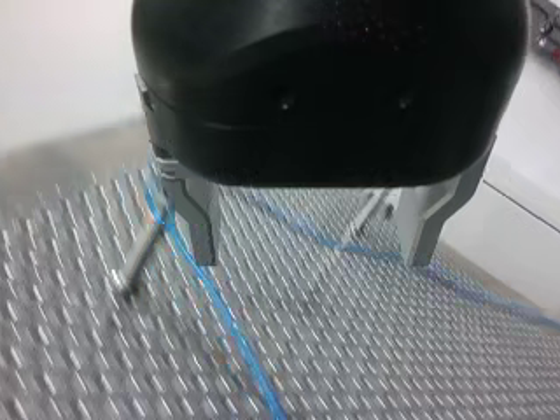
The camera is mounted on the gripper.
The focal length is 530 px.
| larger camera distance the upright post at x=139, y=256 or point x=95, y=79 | Point x=95, y=79. |
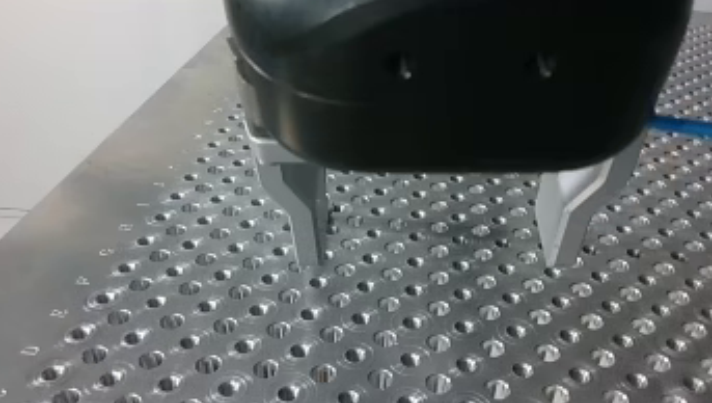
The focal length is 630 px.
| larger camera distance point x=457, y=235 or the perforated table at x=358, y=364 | Point x=457, y=235. |
